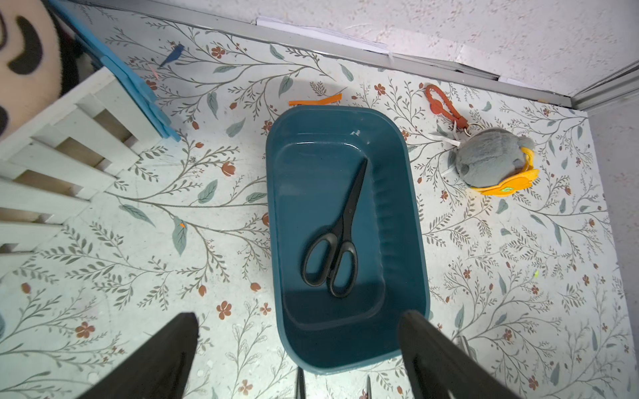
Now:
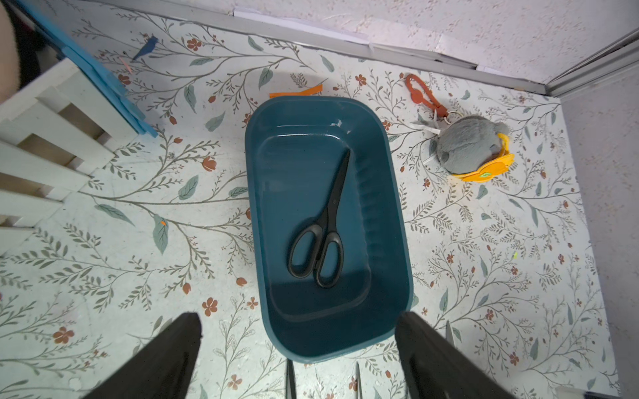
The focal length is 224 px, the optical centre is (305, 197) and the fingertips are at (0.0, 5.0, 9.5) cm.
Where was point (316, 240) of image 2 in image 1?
[330, 249]
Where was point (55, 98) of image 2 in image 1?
[91, 104]
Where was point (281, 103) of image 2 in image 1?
[302, 112]
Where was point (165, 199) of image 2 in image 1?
[185, 202]
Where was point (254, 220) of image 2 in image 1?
[271, 226]
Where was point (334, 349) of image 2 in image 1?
[347, 361]
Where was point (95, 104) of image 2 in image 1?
[126, 110]
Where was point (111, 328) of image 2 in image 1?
[130, 326]
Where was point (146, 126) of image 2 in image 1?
[170, 131]
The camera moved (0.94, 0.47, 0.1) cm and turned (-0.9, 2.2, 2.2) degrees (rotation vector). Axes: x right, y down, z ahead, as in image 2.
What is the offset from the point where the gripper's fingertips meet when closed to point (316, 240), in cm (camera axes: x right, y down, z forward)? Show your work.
Match in image 1: (330, 249)
Lens distortion: small
With the camera's turn undone = (330, 249) rotated by (0.9, -2.2, -2.2) degrees = (323, 244)
Shift in x = 323 - 316 = 7 px, too small to triangulate
Depth by eye ≈ 28.4 cm
Right of the camera ≈ 1.4 cm
Down from the camera ≈ 5.1 cm
From the fingertips = (right, down, depth) - fingertips = (1.4, 5.1, 28.4) - (0.0, 5.0, 9.5) = (1.4, 0.1, 18.9) cm
Between the fingers? no
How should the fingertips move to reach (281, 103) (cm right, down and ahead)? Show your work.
Match in image 1: (302, 112)
Lens distortion: small
With the camera's turn undone = (302, 112) rotated by (0.9, -2.2, -2.2) degrees = (290, 108)
Shift in x = 290 - 281 = 9 px, too small to triangulate
Depth by eye ≈ 25.3 cm
Right of the camera ≈ -2.7 cm
Down from the camera ≈ -9.9 cm
From the fingertips = (right, down, depth) - fingertips = (-2.7, -9.9, 25.3) - (0.0, 5.0, 9.5) = (-2.7, -14.9, 15.8) cm
Between the fingers? no
